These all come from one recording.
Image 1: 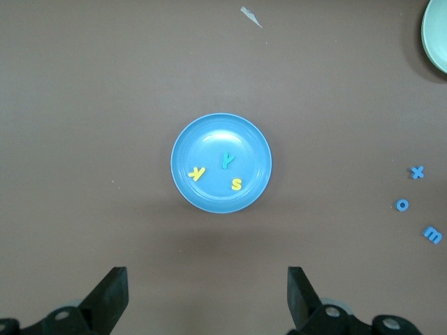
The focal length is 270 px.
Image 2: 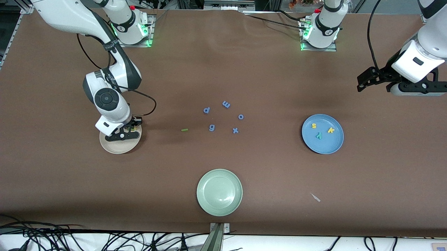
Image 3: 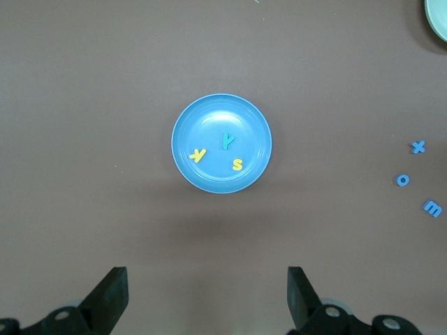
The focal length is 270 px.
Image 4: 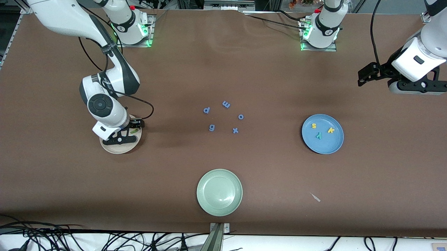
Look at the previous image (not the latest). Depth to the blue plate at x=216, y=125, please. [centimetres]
It's about 54.7 centimeters away.
